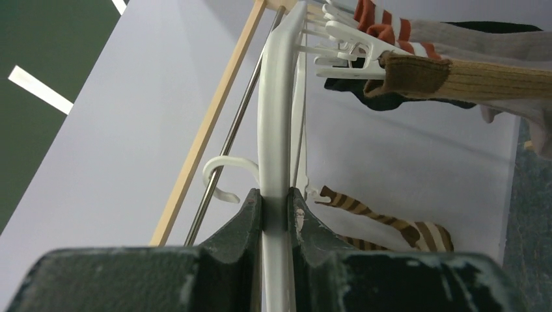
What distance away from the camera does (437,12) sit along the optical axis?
598mm

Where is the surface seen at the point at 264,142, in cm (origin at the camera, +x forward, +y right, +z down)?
(12.3, -0.7, -0.6)

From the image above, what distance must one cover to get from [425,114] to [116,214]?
0.708 metres

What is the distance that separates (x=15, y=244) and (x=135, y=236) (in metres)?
0.229

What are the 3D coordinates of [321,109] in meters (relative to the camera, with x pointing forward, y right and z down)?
(0.645, 0.095, -0.108)

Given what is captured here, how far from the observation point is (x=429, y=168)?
2.047 feet

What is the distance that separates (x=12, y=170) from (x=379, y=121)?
203.3cm

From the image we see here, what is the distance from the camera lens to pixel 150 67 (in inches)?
24.66

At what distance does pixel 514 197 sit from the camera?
568 mm

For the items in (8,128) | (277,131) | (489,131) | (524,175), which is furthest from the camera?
(8,128)

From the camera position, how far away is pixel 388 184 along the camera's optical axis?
0.608 meters

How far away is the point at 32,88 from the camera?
1.644 meters

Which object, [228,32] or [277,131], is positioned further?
[228,32]

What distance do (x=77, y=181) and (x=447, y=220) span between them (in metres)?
0.779

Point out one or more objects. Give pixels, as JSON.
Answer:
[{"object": "brown striped sock", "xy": [390, 224]}, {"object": "white hanger", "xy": [276, 130]}]

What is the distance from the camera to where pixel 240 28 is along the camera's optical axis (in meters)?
0.670

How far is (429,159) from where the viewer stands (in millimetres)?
629

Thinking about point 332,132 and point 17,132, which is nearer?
point 332,132
